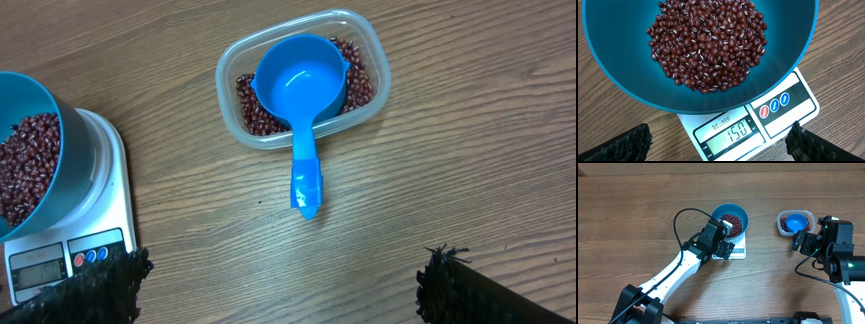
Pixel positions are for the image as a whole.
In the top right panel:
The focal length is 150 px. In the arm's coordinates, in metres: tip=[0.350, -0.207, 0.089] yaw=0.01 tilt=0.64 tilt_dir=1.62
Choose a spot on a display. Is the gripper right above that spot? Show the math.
Display: pixel (737, 131)
Where the gripper would land: (722, 122)
Error right in the image ≈ 0.017 m
Error up in the image ≈ -0.011 m
Image right, in the arm's axes = (cos(yaw), sin(yaw)) = (cos(0.01), sin(0.01)) = (1.000, 0.010)
Image up, in the arm's axes = (-sin(yaw), cos(yaw)) = (-0.010, 1.000)
Move = error right × image right + error up × image up = 0.017 × (1.000, 0.010) + (-0.011) × (-0.010, 1.000) = (0.017, -0.011) m
Target = tip + move = (0.350, -0.207) + (0.017, -0.011) = (0.367, -0.218) m
Distance to move = √(0.017² + (-0.011)²) = 0.02025 m
Lined up (within 0.02 m)? 0.02025 ≥ 0.02, so no
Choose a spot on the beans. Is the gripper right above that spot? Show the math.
Beans: pixel (708, 44)
Where the gripper would land: (722, 122)
Error right in the image ≈ -0.014 m
Error up in the image ≈ 0.076 m
Image right, in the arm's axes = (cos(yaw), sin(yaw)) = (cos(0.01), sin(0.01)) = (1.000, 0.010)
Image up, in the arm's axes = (-sin(yaw), cos(yaw)) = (-0.010, 1.000)
Move = error right × image right + error up × image up = -0.014 × (1.000, 0.010) + 0.076 × (-0.010, 1.000) = (-0.015, 0.076) m
Target = tip + move = (0.350, -0.207) + (-0.015, 0.076) = (0.335, -0.131) m
Distance to move = √((-0.015)² + 0.076²) = 0.077 m
Lined up (within 0.02 m)? 0.077 ≥ 0.02, so no
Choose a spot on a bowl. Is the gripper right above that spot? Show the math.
Bowl: pixel (618, 67)
Where the gripper would land: (722, 122)
Error right in the image ≈ -0.077 m
Error up in the image ≈ 0.045 m
Image right, in the arm's axes = (cos(yaw), sin(yaw)) = (cos(0.01), sin(0.01)) = (1.000, 0.010)
Image up, in the arm's axes = (-sin(yaw), cos(yaw)) = (-0.010, 1.000)
Move = error right × image right + error up × image up = -0.077 × (1.000, 0.010) + 0.045 × (-0.010, 1.000) = (-0.077, 0.044) m
Target = tip + move = (0.350, -0.207) + (-0.077, 0.044) = (0.273, -0.163) m
Distance to move = √((-0.077)² + 0.044²) = 0.089 m
Lined up (within 0.02 m)? 0.089 ≥ 0.02, so no
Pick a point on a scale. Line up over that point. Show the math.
Scale: pixel (789, 116)
Where the gripper would land: (722, 122)
Error right in the image ≈ 0.078 m
Error up in the image ≈ 0.005 m
Image right, in the arm's axes = (cos(yaw), sin(yaw)) = (cos(0.01), sin(0.01)) = (1.000, 0.010)
Image up, in the arm's axes = (-sin(yaw), cos(yaw)) = (-0.010, 1.000)
Move = error right × image right + error up × image up = 0.078 × (1.000, 0.010) + 0.005 × (-0.010, 1.000) = (0.078, 0.006) m
Target = tip + move = (0.350, -0.207) + (0.078, 0.006) = (0.428, -0.201) m
Distance to move = √(0.078² + 0.006²) = 0.078 m
Already lined up (within 0.02 m)? 0.078 ≥ 0.02, so no
